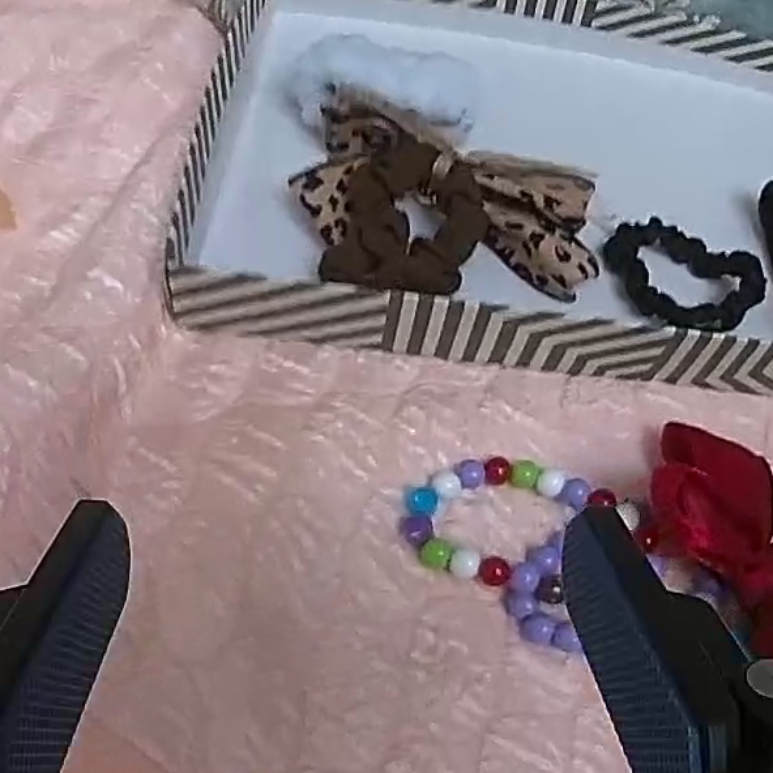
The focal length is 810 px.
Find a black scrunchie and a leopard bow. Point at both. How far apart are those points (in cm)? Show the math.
Black scrunchie: at (624, 247), depth ≈ 32.9 cm
Leopard bow: at (516, 205), depth ≈ 32.2 cm
Difference across the image ≈ 5.2 cm
Depth difference = 32.9 - 32.2 = 0.7 cm
Straight-line distance = √(difference across the image² + depth difference²) = √(5.2² + 0.7²) = 5.2 cm
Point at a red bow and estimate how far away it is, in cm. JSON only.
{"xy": [712, 489], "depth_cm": 23.1}
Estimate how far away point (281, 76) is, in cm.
39.2
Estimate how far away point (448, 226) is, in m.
0.310
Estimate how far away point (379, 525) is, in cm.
24.4
